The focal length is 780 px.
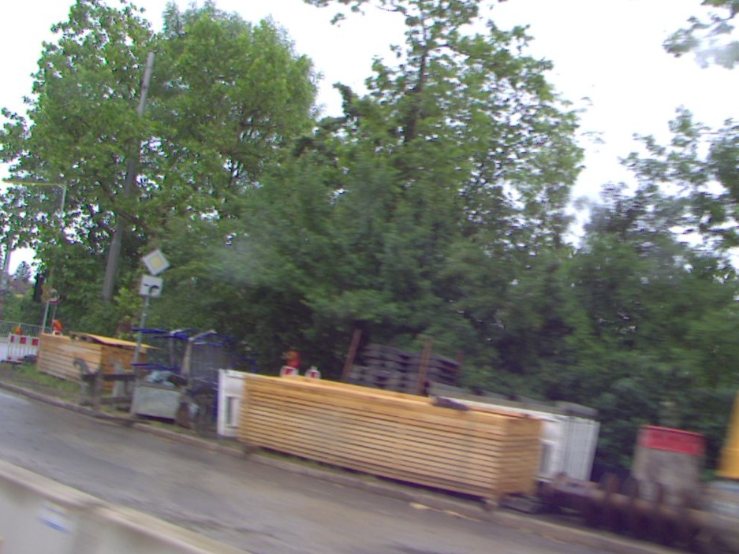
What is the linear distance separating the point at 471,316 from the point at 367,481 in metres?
5.58

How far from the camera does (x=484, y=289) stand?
548 inches

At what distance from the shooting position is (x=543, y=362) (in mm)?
13216

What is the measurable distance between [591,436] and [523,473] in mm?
1617

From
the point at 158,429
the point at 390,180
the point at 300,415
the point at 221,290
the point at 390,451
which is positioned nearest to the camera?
the point at 390,451

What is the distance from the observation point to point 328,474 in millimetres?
10394

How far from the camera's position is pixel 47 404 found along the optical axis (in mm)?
16191

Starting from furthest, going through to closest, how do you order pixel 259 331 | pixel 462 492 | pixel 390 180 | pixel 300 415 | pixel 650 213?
1. pixel 259 331
2. pixel 650 213
3. pixel 390 180
4. pixel 300 415
5. pixel 462 492

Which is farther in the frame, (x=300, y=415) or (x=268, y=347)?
(x=268, y=347)

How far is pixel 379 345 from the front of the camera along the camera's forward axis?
13196mm

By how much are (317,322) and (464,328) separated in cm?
285

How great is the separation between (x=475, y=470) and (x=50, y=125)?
923 inches

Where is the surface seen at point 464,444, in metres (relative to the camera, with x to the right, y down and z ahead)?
(1.17, 1.99, 9.48)

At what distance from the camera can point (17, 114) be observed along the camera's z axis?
3045 cm

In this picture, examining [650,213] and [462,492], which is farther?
[650,213]

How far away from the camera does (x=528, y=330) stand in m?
13.5

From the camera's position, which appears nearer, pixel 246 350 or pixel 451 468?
pixel 451 468

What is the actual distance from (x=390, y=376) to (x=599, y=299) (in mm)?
5293

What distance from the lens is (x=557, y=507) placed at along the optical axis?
8.80 metres

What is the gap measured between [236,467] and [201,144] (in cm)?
1991

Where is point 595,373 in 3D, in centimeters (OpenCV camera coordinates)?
(370, 152, 1238)

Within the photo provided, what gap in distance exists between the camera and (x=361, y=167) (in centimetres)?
1447

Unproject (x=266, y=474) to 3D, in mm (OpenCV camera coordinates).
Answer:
(-1386, 2606, 10837)
